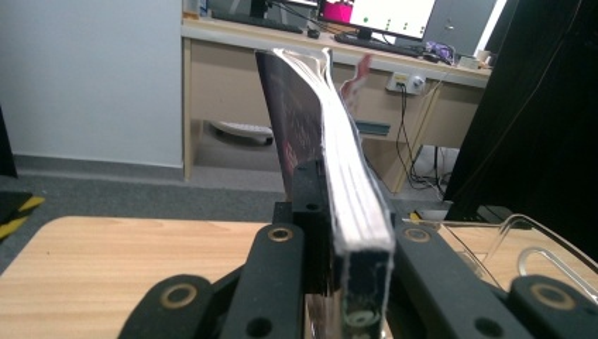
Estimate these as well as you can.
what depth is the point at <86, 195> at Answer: 136.4 cm
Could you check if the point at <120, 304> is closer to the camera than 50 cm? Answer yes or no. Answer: yes
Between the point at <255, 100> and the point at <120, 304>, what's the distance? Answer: 123.2 cm
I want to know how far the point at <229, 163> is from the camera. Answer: 182.0 cm
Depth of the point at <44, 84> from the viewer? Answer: 128.0 cm
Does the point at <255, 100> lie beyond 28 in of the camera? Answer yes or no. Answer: yes
